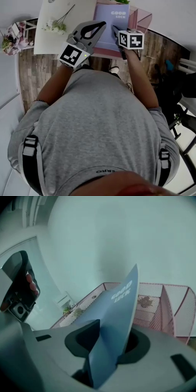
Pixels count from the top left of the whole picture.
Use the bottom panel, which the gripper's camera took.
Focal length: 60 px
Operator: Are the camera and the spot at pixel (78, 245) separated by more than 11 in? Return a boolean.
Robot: true
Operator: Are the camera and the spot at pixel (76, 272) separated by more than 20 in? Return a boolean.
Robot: true
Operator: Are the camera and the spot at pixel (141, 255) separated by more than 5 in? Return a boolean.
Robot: true
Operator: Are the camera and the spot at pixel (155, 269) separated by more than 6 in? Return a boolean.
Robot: true
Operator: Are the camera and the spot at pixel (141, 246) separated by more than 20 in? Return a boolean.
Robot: false
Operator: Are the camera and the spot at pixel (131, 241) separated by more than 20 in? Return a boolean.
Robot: false
